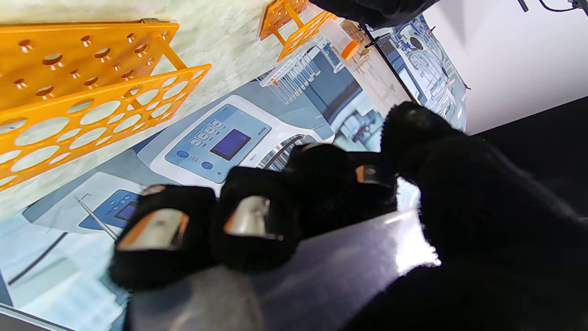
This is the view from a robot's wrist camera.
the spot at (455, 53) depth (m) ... 3.09
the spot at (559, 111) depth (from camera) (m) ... 3.00
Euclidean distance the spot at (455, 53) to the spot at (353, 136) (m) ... 2.78
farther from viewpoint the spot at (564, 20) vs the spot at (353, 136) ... spot at (564, 20)
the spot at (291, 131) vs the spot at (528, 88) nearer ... spot at (291, 131)
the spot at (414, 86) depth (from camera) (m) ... 1.63
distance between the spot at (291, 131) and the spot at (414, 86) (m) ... 1.09
